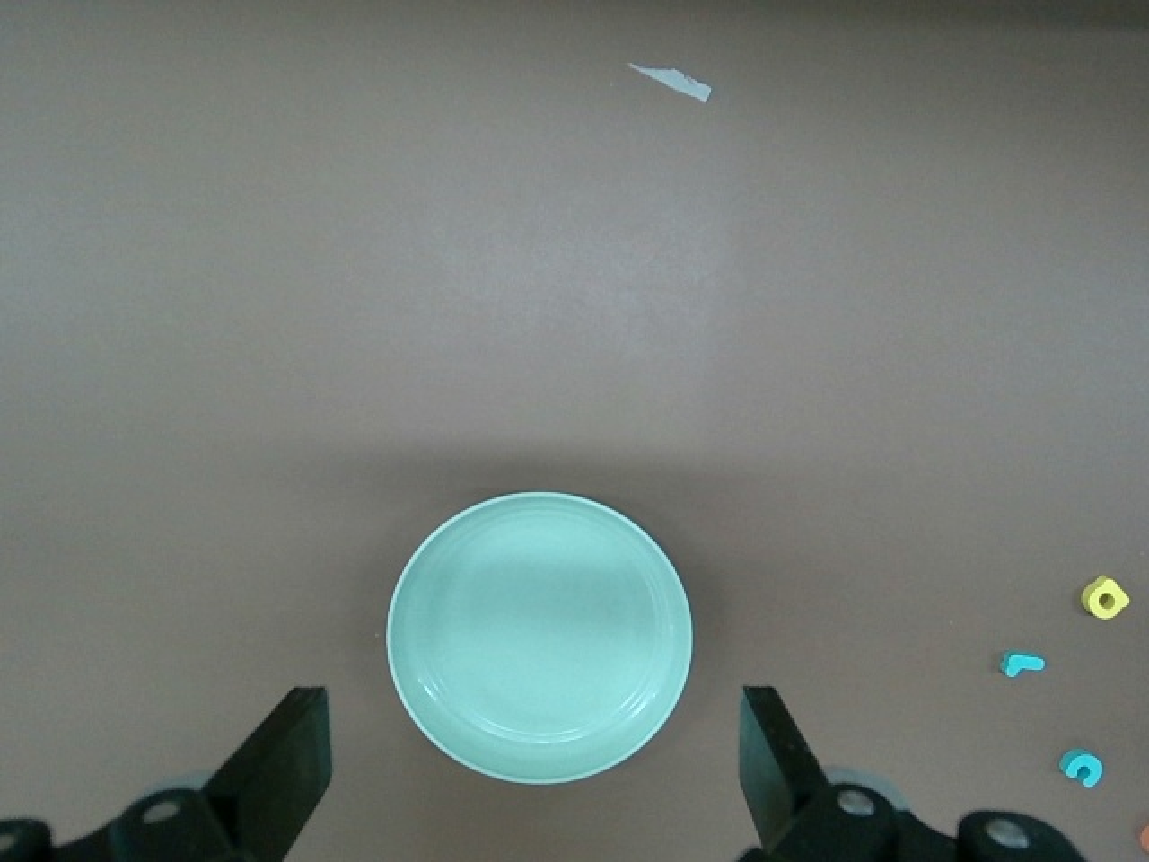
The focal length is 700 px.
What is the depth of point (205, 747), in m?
0.48
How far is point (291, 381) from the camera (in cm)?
45.5
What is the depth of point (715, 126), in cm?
44.0
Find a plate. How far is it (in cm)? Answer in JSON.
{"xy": [541, 638], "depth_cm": 47.3}
